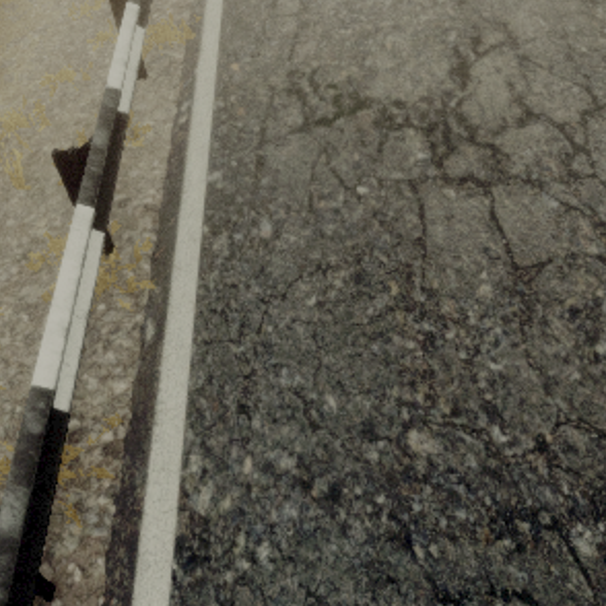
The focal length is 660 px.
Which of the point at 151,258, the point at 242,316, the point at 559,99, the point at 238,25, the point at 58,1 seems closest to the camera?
the point at 242,316

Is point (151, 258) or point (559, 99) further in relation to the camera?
point (559, 99)

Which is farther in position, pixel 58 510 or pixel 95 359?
pixel 95 359

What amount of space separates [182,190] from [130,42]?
42.2 inches

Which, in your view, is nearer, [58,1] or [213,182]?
[213,182]

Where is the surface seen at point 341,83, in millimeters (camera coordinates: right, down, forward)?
(269, -1656, 4906)

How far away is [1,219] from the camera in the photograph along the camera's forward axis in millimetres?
4585

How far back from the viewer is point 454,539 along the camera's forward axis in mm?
3076

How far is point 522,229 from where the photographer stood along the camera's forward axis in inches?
156

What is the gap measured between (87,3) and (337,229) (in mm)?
4360

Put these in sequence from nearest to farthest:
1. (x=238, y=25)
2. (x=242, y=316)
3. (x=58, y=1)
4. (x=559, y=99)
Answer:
1. (x=242, y=316)
2. (x=559, y=99)
3. (x=238, y=25)
4. (x=58, y=1)

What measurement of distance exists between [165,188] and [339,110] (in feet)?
4.48

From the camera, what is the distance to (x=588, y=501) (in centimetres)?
314

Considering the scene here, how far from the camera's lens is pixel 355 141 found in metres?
4.52

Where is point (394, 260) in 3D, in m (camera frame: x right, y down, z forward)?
(0.48, -0.26, 3.92)

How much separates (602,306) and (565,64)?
2.00 meters

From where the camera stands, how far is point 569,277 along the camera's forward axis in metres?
3.77

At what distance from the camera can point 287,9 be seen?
5.61 m

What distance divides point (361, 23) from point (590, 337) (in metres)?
3.12

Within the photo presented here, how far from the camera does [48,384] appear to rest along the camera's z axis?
2634 millimetres

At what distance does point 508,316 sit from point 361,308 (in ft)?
2.32

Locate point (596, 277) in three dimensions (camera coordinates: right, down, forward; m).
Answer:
(1.44, -0.17, 3.75)

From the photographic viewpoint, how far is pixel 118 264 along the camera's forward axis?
4.25m
